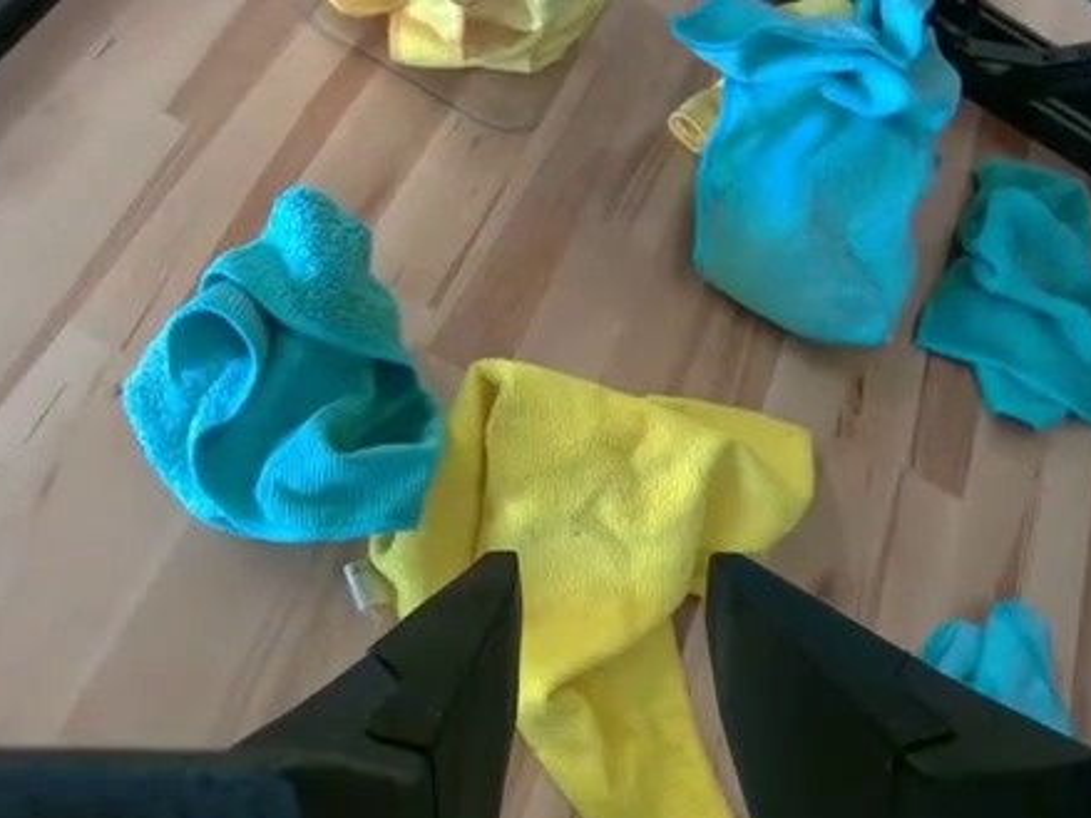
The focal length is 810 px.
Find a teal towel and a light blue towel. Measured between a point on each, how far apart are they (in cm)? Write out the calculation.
Teal towel: pixel (282, 411), depth ≈ 30.2 cm
Light blue towel: pixel (838, 100), depth ≈ 44.4 cm
Offset across the image ≈ 31.7 cm
Depth offset = 44.4 − 30.2 = 14.2 cm
Distance = √(offset across the image² + depth offset²) = √(31.7² + 14.2²) = 34.7 cm
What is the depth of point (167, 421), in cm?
31.0
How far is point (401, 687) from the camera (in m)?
0.068
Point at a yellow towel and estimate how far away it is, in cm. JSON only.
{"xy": [612, 483], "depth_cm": 34.5}
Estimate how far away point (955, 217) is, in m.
0.529
